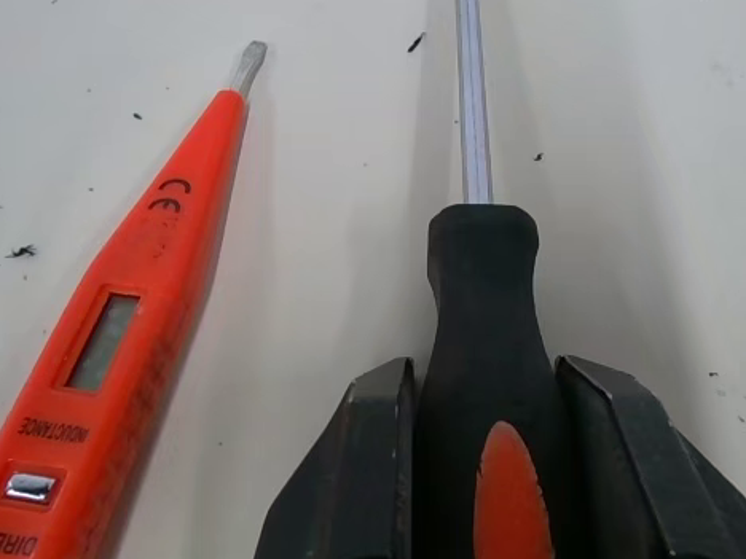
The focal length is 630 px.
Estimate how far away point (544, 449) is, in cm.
7.7
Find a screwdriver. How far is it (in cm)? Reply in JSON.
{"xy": [475, 121], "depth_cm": 12.1}
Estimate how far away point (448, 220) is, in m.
0.096
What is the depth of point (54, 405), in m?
0.086
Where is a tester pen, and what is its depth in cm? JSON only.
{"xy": [75, 379], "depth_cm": 8.9}
